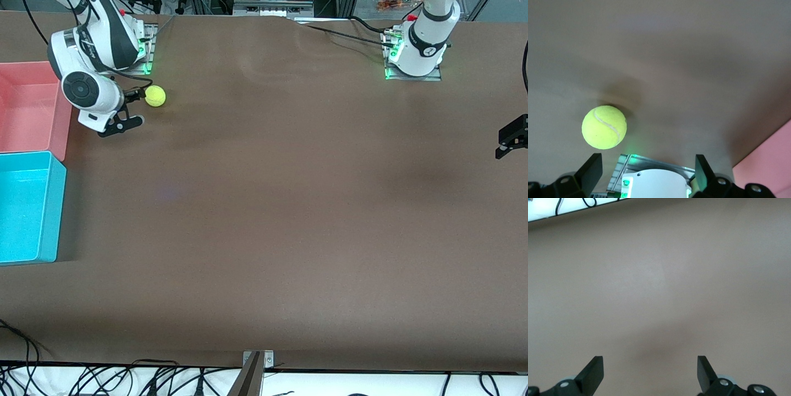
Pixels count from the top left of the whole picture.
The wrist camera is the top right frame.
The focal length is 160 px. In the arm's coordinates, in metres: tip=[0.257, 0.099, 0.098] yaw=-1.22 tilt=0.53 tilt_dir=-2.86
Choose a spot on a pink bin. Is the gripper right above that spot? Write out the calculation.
Pink bin: pixel (770, 161)
Going straight down, the gripper lands at: (655, 98)
Gap right in the image ≈ 0.201 m
Gap up in the image ≈ -0.108 m
Image right, in the arm's axes = (cos(yaw), sin(yaw)) = (cos(-1.22), sin(-1.22)) = (0.344, -0.939)
Image up, in the arm's axes = (-sin(yaw), cos(yaw)) = (0.939, 0.344)
Move = gap right × image right + gap up × image up = 0.201 × (0.344, -0.939) + (-0.108) × (0.939, 0.344) = (-0.032, -0.226) m
Goal = tip + move = (0.257, 0.099) + (-0.032, -0.226) = (0.225, -0.127) m
Length of the move = √((-0.032)² + (-0.226)²) = 0.228 m
Lined up (within 0.02 m)? 0.228 ≥ 0.02, so no
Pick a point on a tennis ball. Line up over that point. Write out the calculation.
Tennis ball: pixel (605, 127)
Going straight down, the gripper lands at: (655, 98)
Gap right in the image ≈ -0.069 m
Gap up in the image ≈ -0.020 m
Image right, in the arm's axes = (cos(yaw), sin(yaw)) = (cos(-1.22), sin(-1.22)) = (0.344, -0.939)
Image up, in the arm's axes = (-sin(yaw), cos(yaw)) = (0.939, 0.344)
Move = gap right × image right + gap up × image up = -0.069 × (0.344, -0.939) + (-0.020) × (0.939, 0.344) = (-0.043, 0.058) m
Goal = tip + move = (0.257, 0.099) + (-0.043, 0.058) = (0.214, 0.157) m
Length of the move = √((-0.043)² + 0.058²) = 0.072 m
Already lined up (within 0.02 m)? 0.072 ≥ 0.02, so no
